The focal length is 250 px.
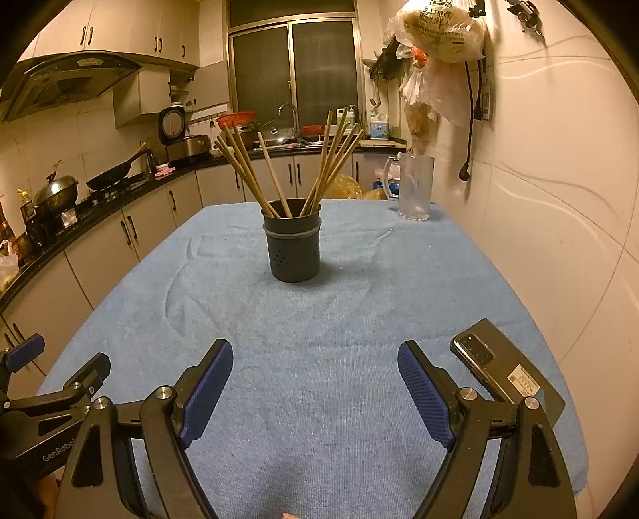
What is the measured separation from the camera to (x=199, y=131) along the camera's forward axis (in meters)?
1.723

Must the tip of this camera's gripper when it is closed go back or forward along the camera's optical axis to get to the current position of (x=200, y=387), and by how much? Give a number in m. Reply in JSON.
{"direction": "back", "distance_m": 0.054}

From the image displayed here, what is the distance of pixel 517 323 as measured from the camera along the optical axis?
0.241m

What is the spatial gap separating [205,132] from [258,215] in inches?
70.94

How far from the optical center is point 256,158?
1411 mm

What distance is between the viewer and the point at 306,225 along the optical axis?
302 millimetres

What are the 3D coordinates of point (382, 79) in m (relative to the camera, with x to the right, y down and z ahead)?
(0.516, -1.496, 1.366)

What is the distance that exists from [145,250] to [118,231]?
0.217m

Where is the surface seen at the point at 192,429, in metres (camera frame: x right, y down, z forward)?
(-0.040, 0.051, 0.062)

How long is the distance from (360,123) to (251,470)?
2.096 m

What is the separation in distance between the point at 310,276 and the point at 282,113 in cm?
193.7

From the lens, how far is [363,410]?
186mm

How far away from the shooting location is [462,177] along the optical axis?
610 millimetres

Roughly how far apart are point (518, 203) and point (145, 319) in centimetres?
74.7

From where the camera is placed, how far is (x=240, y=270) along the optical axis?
0.379 metres

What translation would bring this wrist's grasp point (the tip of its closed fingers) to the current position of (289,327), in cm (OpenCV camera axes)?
(-3.0, 2.2, 14.7)

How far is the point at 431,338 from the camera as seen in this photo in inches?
9.70

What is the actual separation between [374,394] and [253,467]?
12.3 centimetres

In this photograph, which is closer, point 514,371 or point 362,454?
point 362,454

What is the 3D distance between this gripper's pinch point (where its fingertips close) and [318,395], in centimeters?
10.1

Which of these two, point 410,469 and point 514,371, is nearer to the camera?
point 410,469

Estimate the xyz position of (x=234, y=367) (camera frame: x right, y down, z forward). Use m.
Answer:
(-0.082, 0.093, 0.228)

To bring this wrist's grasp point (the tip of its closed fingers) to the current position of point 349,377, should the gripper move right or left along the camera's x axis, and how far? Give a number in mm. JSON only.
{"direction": "right", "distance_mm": 31}

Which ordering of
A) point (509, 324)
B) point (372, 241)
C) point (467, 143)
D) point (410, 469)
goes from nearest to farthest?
point (410, 469)
point (509, 324)
point (372, 241)
point (467, 143)

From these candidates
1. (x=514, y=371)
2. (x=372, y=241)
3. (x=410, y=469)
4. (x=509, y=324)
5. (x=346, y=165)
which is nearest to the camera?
(x=410, y=469)

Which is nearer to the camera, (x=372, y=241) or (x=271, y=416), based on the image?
(x=271, y=416)

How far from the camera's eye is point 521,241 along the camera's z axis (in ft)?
1.313
